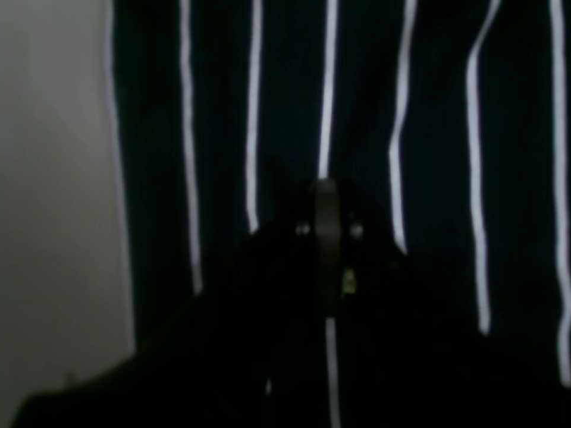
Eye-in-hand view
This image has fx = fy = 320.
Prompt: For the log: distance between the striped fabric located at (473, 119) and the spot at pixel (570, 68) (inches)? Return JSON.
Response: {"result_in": 1.7}

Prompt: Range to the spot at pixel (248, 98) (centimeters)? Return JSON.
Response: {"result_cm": 12.7}

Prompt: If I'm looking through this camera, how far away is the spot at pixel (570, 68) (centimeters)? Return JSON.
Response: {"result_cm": 11.4}

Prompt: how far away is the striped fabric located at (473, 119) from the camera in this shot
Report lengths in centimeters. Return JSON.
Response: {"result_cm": 12.0}

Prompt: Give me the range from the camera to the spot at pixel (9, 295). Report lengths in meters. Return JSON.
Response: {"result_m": 0.156}

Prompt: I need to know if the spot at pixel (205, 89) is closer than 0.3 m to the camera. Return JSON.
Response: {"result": true}

